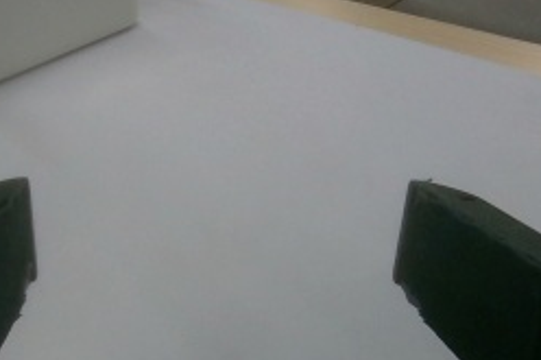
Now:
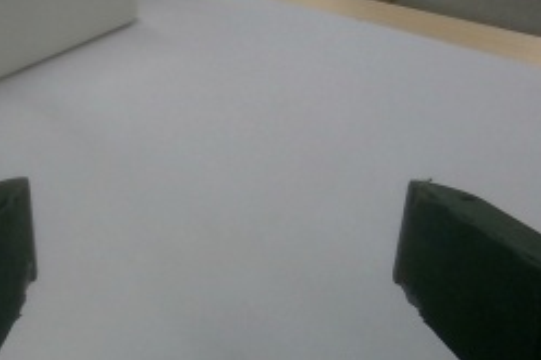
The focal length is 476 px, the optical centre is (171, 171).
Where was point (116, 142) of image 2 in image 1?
[116, 145]
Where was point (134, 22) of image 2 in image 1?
[133, 27]
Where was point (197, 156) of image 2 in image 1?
[196, 158]
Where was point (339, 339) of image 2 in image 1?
[337, 341]
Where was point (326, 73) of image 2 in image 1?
[324, 77]
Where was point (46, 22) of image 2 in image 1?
[47, 25]
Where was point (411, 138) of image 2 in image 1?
[409, 142]
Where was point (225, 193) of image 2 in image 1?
[224, 195]
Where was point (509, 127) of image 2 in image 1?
[506, 132]
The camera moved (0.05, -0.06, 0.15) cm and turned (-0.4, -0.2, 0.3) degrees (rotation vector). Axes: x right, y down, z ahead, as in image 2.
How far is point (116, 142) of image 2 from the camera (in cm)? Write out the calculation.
Same point in image 1: (116, 145)
Lens distortion: small
Corrected for the turn = (116, 145) rotated by (0.4, 0.2, -0.3) degrees = (118, 142)
Disparity in x = 118 - 116 = 2 px, too small to triangulate
Depth ≈ 30.9 cm
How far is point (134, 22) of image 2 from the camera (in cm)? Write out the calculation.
Same point in image 1: (133, 27)
Lens distortion: small
Corrected for the turn = (133, 27) rotated by (0.4, 0.2, -0.3) degrees = (134, 24)
Disparity in y = 24 - 22 = 2 px, too small to triangulate
Depth ≈ 45.0 cm
